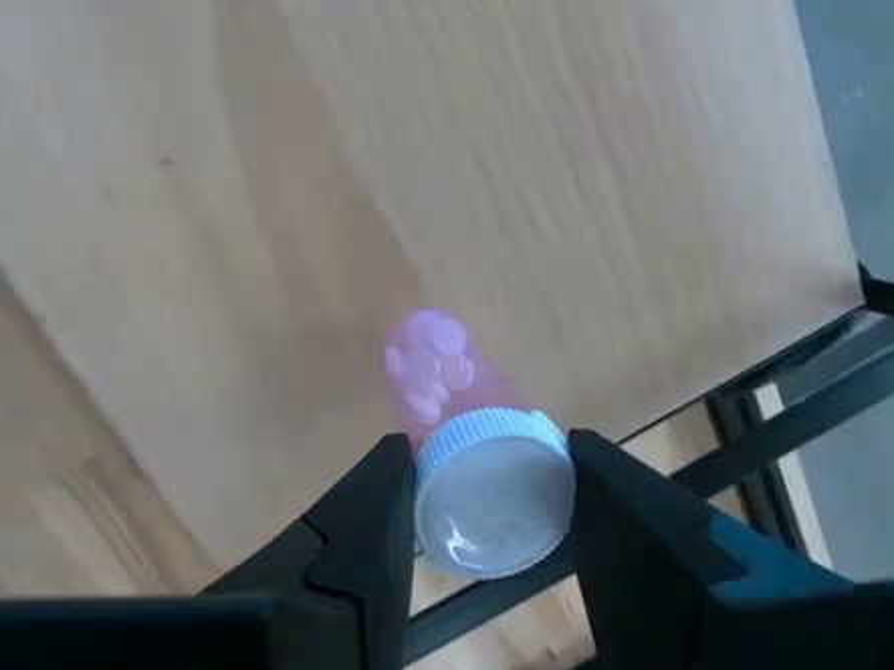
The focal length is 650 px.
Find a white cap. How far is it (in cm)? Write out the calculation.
Position in the image: (493, 513)
Opposite edges: (494, 408), (494, 578)
Size in pixels = 578 - 408 = 170 px
Actual size ≈ 2.6 cm
Depth = focal length × actual size / size in pixels = 650 × 2.6 / 170 = 9.9 cm
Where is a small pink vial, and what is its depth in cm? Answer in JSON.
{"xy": [436, 374], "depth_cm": 16.1}
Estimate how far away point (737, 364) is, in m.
0.186
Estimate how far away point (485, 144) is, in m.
0.156
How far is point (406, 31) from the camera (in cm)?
14.5
